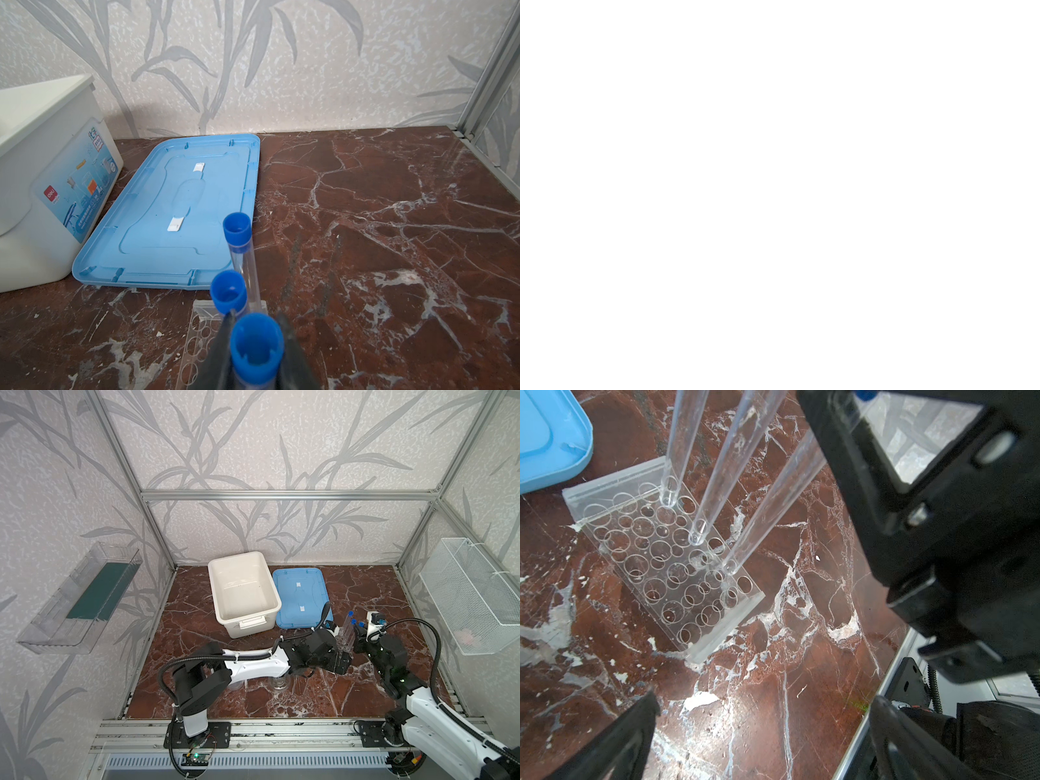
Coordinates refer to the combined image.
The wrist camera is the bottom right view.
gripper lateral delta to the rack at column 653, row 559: left 88 mm
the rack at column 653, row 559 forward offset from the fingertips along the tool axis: 111 mm
